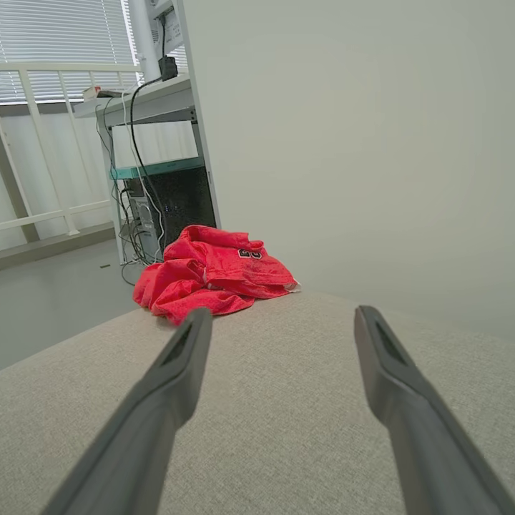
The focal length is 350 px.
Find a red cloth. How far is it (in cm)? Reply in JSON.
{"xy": [219, 272], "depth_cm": 47.8}
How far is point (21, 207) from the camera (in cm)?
233.7
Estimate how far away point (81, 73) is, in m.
2.318
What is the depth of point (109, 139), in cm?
169.1
